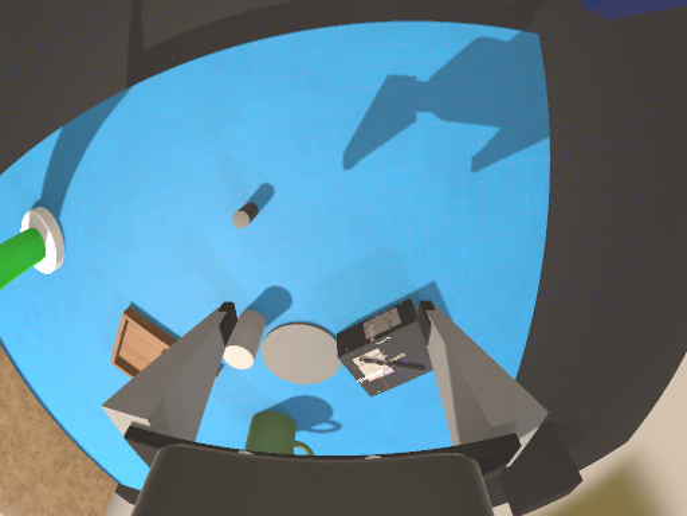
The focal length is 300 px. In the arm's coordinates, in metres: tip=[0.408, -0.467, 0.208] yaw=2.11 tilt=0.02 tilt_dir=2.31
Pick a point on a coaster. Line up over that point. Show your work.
Coaster: pixel (301, 352)
Going straight down, the gripper lands at: (329, 236)
Error right in the picture ≈ -0.036 m
Error up in the picture ≈ -0.134 m
Picture right, in the arm's axes = (cos(yaw), sin(yaw)) = (cos(2.11), sin(2.11)) = (-0.513, 0.858)
Picture up, in the arm's axes = (-sin(yaw), cos(yaw)) = (-0.858, -0.513)
Move = error right * picture right + error up * picture up = -0.036 * (-0.513, 0.858) + (-0.134) * (-0.858, -0.513) = (0.133, 0.038) m
Goal = tip + move = (0.408, -0.467) + (0.133, 0.038) = (0.541, -0.429) m
Distance to move = sqrt(0.133^2 + 0.038^2) = 0.138 m
Lined up before the move (within 0.02 m)? 0.138 >= 0.02, so no
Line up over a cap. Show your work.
Cap: pixel (244, 215)
Going straight down, the gripper lands at: (329, 236)
Error right in the picture ≈ -0.068 m
Error up in the picture ≈ 0.031 m
Picture right, in the arm's axes = (cos(yaw), sin(yaw)) = (cos(2.11), sin(2.11)) = (-0.513, 0.858)
Picture up, in the arm's axes = (-sin(yaw), cos(yaw)) = (-0.858, -0.513)
Move = error right * picture right + error up * picture up = -0.068 * (-0.513, 0.858) + 0.031 * (-0.858, -0.513) = (0.008, -0.074) m
Goal = tip + move = (0.408, -0.467) + (0.008, -0.074) = (0.416, -0.541) m
Distance to move = sqrt(0.008^2 + (-0.074)^2) = 0.074 m
Lined up before the move (within 0.02 m)? 0.074 >= 0.02, so no
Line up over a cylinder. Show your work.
Cylinder: pixel (244, 340)
Going straight down, the gripper lands at: (329, 236)
Error right in the picture ≈ -0.081 m
Error up in the picture ≈ -0.080 m
Picture right, in the arm's axes = (cos(yaw), sin(yaw)) = (cos(2.11), sin(2.11)) = (-0.513, 0.858)
Picture up, in the arm's axes = (-sin(yaw), cos(yaw)) = (-0.858, -0.513)
Move = error right * picture right + error up * picture up = -0.081 * (-0.513, 0.858) + (-0.080) * (-0.858, -0.513) = (0.110, -0.028) m
Goal = tip + move = (0.408, -0.467) + (0.110, -0.028) = (0.518, -0.495) m
Distance to move = sqrt(0.110^2 + (-0.028)^2) = 0.114 m
Lined up before the move (within 0.02 m)? 0.114 >= 0.02, so no
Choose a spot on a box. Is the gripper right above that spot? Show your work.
Box: pixel (385, 346)
Going straight down, the gripper lands at: (329, 236)
Error right in the picture ≈ 0.051 m
Error up in the picture ≈ -0.097 m
Picture right, in the arm's axes = (cos(yaw), sin(yaw)) = (cos(2.11), sin(2.11)) = (-0.513, 0.858)
Picture up, in the arm's axes = (-sin(yaw), cos(yaw)) = (-0.858, -0.513)
Move = error right * picture right + error up * picture up = 0.051 * (-0.513, 0.858) + (-0.097) * (-0.858, -0.513) = (0.057, 0.094) m
Goal = tip + move = (0.408, -0.467) + (0.057, 0.094) = (0.465, -0.373) m
Distance to move = sqrt(0.057^2 + 0.094^2) = 0.110 m
Lined up (within 0.02 m)? 0.110 >= 0.02, so no
